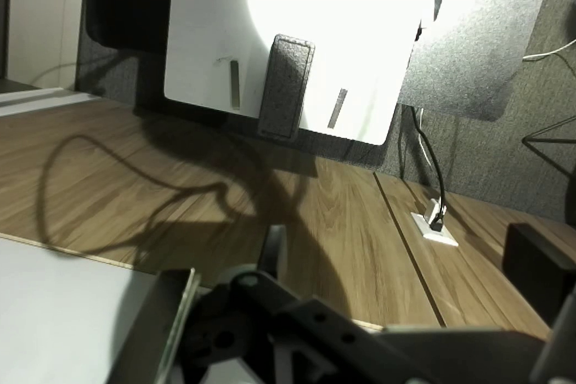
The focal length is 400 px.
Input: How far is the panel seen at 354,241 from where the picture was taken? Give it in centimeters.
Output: 75.2cm.
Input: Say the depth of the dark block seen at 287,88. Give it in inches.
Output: That's 18.9in.
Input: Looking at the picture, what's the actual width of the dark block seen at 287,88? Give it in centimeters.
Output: 4.9cm wide.
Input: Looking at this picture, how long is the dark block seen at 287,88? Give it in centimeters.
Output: It's 12.2cm long.
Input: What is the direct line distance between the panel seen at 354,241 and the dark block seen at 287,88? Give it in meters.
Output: Somewhere around 0.359m.
